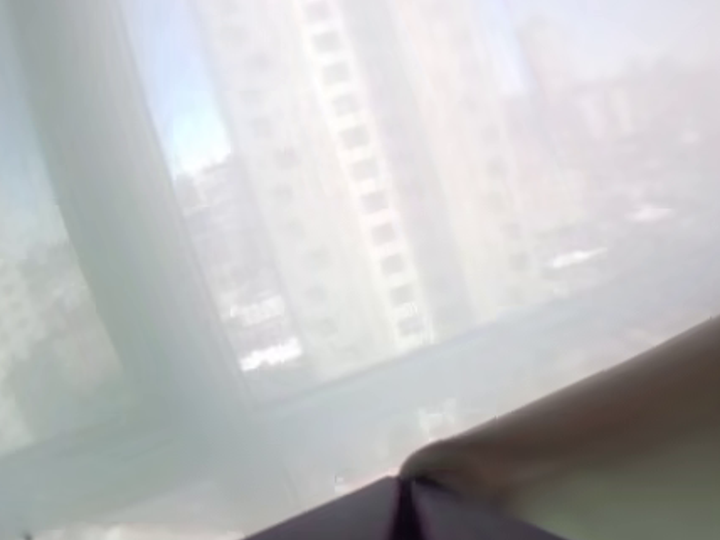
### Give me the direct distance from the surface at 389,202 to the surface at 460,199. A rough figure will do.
85mm

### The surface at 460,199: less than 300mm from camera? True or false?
False

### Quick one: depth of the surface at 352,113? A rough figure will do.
635mm

